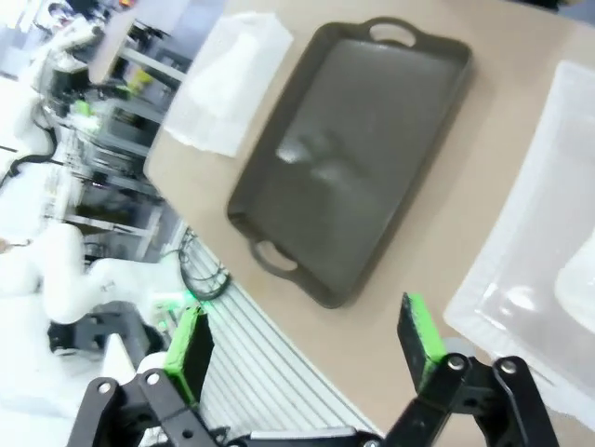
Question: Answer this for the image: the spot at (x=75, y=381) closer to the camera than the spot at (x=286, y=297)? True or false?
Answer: false

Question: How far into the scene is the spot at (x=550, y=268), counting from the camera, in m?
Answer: 0.28 m

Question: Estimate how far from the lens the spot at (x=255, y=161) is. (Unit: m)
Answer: 0.56 m

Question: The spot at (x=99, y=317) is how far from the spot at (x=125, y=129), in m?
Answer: 1.73 m

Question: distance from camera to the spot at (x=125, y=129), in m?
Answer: 2.60 m

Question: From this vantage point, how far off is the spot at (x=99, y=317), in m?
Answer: 2.72 m

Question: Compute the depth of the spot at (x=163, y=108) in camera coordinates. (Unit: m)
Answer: 2.82 m

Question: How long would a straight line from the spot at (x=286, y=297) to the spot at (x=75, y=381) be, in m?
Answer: 2.89 m

